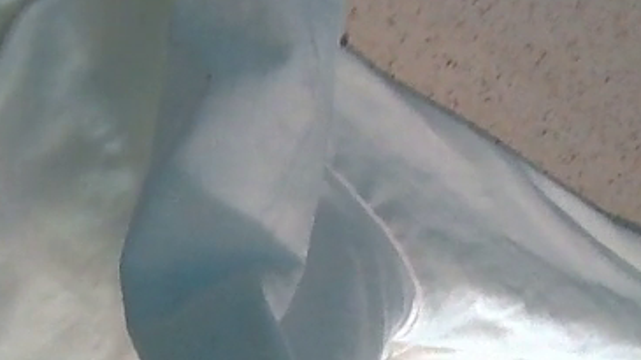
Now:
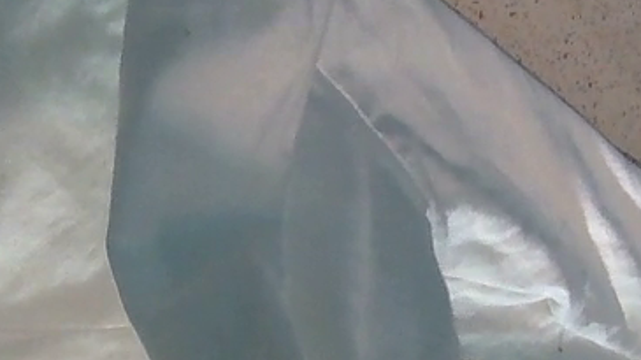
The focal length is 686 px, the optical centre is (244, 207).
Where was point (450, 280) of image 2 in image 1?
[447, 351]
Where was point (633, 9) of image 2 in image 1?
[609, 83]
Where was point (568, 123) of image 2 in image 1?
[551, 195]
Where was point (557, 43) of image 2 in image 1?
[535, 121]
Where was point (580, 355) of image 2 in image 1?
out of view
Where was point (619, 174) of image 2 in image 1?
[609, 239]
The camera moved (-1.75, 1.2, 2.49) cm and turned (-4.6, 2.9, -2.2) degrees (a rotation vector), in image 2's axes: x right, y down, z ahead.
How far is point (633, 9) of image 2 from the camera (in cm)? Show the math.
In image 1: (609, 83)
Lens distortion: small
Without the rotation = (609, 83) rotated by (4.6, -2.9, 2.2) degrees = (577, 43)
Parallax in x = 577 - 633 = -56 px
Pixels from centre = 577 - 244 = 333 px
Depth = (focal length × move right - pixels from centre × move ahead) / parallax = (686 × (-1.75) - 333 × 2.49) / (-56) = (-1200.5 - 829.17) / (-56) = -2029.67 / (-56) = 36.2 cm
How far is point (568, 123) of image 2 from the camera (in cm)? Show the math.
In image 1: (551, 195)
Lens distortion: small
Without the rotation = (551, 195) rotated by (4.6, -2.9, 2.2) degrees = (513, 152)
Parallax in x = 513 - 568 = -55 px
Pixels from centre = 513 - 244 = 269 px
Depth = (focal length × move right - pixels from centre × move ahead) / parallax = (686 × (-1.75) - 269 × 2.49) / (-55) = (-1200.5 - 669.81) / (-55) = -1870.31 / (-55) = 34.0 cm
